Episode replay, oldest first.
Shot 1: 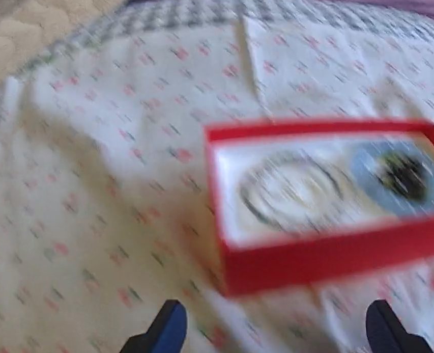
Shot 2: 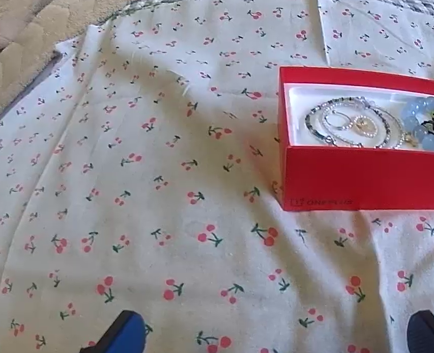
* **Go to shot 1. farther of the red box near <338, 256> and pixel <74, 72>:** pixel <74, 72>
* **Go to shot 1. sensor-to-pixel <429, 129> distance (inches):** 8.1
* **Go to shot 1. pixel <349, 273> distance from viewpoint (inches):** 6.6
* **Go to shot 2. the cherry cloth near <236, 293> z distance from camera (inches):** 6.6
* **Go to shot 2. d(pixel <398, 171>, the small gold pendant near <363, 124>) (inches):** 1.9
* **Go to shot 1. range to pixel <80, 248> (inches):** 7.9
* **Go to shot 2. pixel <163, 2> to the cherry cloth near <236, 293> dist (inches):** 16.9
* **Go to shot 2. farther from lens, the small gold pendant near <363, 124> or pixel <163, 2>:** pixel <163, 2>
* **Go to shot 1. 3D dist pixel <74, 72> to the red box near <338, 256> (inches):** 14.0
